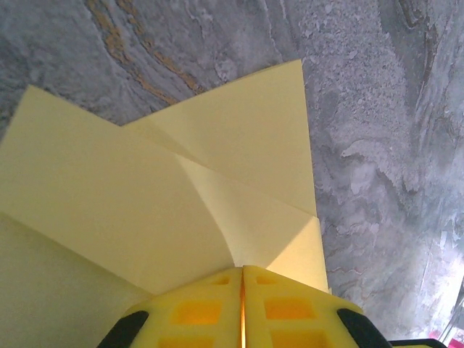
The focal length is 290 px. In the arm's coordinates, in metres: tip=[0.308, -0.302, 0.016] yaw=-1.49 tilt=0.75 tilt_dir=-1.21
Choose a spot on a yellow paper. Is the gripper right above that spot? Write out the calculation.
Yellow paper: at (150, 215)
Where the gripper would land: (238, 280)
Gap right in the picture ~ -0.029 m
Gap up in the picture ~ 0.031 m
Picture right, in the arm's axes = (cos(yaw), sin(yaw)) = (cos(-1.49), sin(-1.49)) = (0.081, -0.997)
Picture up, in the arm's axes = (-sin(yaw), cos(yaw)) = (0.997, 0.081)
Move = gap right * picture right + gap up * picture up = -0.029 * (0.081, -0.997) + 0.031 * (0.997, 0.081) = (0.029, 0.031) m
Target = tip + move = (0.308, -0.302) + (0.029, 0.031) = (0.337, -0.271) m
Distance to move = sqrt(0.029**2 + 0.031**2) = 0.042 m
Lined up (within 0.02 m)? 0.042 >= 0.02, so no
